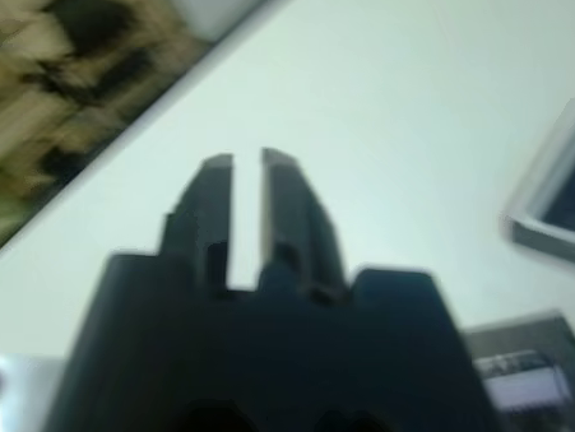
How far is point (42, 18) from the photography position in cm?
222.0

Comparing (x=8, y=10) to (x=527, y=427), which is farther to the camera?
(x=8, y=10)

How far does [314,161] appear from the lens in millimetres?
380

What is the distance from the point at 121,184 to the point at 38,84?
2.464 metres

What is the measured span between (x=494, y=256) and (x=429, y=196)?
0.066 m

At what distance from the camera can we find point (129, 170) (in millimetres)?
541

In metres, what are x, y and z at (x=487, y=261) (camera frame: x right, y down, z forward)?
(0.125, 0.028, 0.253)

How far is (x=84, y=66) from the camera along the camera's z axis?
243.7 centimetres

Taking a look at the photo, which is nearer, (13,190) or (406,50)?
(406,50)

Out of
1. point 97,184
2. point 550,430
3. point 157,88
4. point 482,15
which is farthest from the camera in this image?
point 157,88

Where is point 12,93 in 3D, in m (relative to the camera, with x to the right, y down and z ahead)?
(-1.797, -0.798, 2.243)

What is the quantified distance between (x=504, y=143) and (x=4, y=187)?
2786 millimetres

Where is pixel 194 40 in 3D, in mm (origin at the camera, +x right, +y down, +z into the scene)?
(-746, -1420, 2893)

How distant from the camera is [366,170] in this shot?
0.345 meters

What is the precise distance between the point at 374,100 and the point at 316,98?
75 millimetres

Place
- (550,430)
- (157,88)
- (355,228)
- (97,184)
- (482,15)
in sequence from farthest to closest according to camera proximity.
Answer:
(157,88) > (97,184) > (482,15) > (355,228) > (550,430)

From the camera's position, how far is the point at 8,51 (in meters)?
2.184

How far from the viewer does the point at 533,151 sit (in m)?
0.290

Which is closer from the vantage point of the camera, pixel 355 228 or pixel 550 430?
pixel 550 430

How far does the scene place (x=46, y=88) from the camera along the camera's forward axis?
2.372 meters

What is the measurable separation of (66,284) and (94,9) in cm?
265.0

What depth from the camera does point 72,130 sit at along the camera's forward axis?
2513 mm

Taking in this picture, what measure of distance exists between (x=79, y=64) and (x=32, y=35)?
1.045 ft
